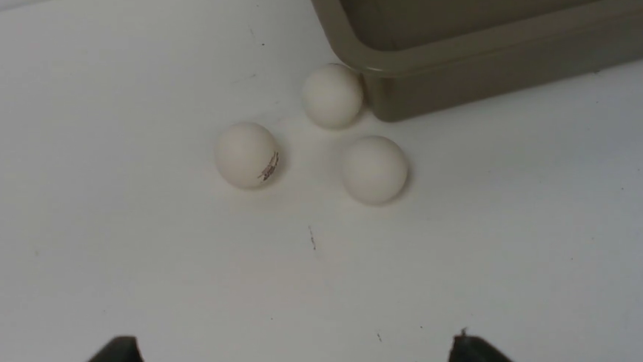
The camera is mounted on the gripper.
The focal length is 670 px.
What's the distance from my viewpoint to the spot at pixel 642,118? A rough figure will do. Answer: 45 centimeters
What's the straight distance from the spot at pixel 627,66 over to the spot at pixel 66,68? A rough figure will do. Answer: 39 centimeters
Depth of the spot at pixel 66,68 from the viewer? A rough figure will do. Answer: 48 centimeters
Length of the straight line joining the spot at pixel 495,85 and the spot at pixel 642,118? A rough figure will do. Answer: 10 centimeters
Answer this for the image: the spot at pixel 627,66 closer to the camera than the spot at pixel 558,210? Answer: no
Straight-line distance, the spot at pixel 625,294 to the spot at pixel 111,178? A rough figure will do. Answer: 31 centimeters
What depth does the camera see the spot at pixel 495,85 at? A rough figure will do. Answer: 43 centimeters
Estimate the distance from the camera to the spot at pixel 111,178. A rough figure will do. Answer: 43 centimeters
